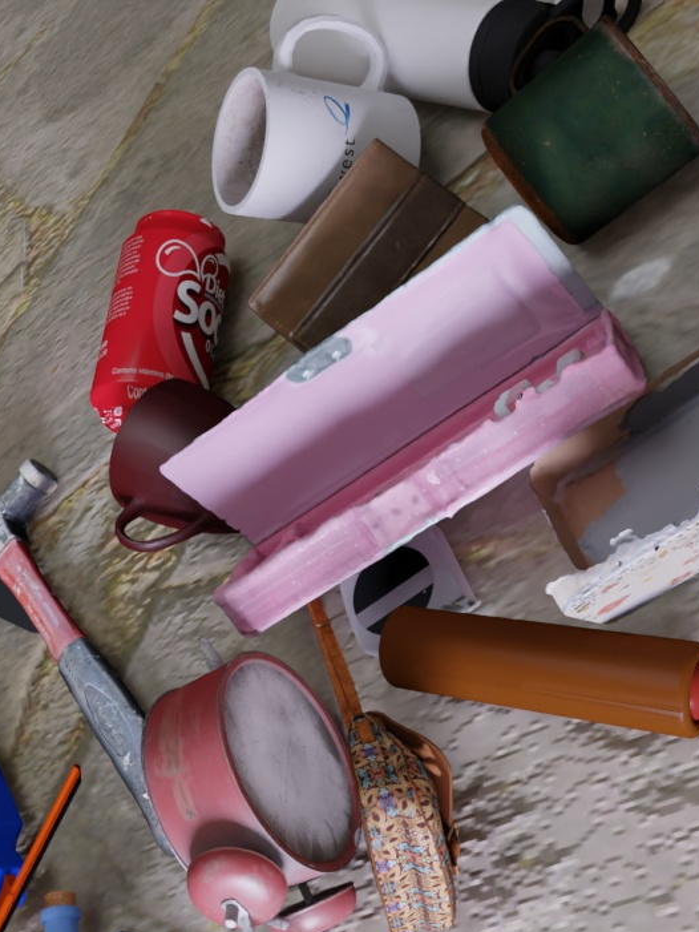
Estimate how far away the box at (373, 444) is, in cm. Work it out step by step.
Endpoints: (216, 603), (623, 331)
Physical size ≈ 24.3 cm
Apparent size = √((623 − 216)² + (603 − 331)²) = 490 px
Focal length ≈ 1220 px
Depth = focal length × physical size ÷ apparent size = 1220 × 24.3 ÷ 490 = 60.5 cm
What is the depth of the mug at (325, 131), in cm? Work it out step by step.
Endpoints: (215, 129), (420, 130)
Physical size ≈ 12.2 cm
Apparent size = √((420 − 215)² + (130 − 129)²) = 205 px
Depth = focal length × physical size ÷ apparent size = 1220 × 12.2 ÷ 205 = 72.6 cm
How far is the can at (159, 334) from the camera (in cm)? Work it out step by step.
Endpoints: (160, 209), (115, 433)
Physical size ≈ 15.0 cm
Apparent size = √((160 − 115)² + (433 − 209)²) = 228 px
Depth = focal length × physical size ÷ apparent size = 1220 × 15.0 ÷ 228 = 80.3 cm
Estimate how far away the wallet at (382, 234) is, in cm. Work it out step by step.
Endpoints: (434, 179), (297, 348)
Physical size ≈ 12.2 cm
Apparent size = √((434 − 297)² + (348 − 179)²) = 218 px
Depth = focal length × physical size ÷ apparent size = 1220 × 12.2 ÷ 218 = 68.3 cm
